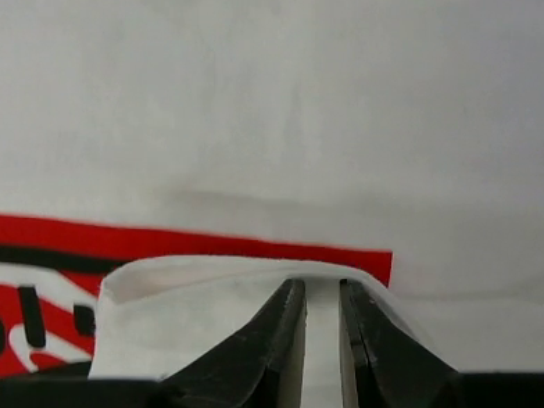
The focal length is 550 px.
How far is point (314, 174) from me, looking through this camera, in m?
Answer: Somewhere near 0.160 m.
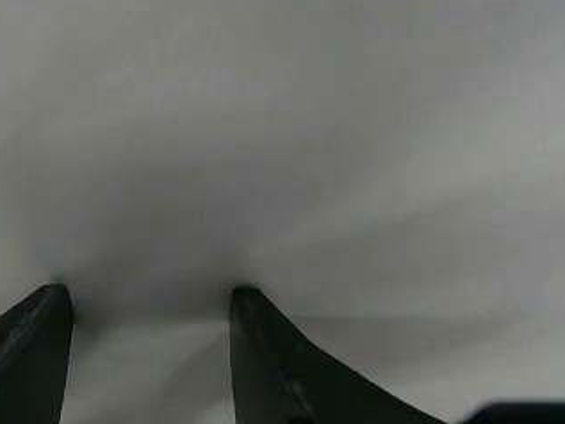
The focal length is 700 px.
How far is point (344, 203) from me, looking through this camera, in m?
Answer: Somewhere near 0.143 m.
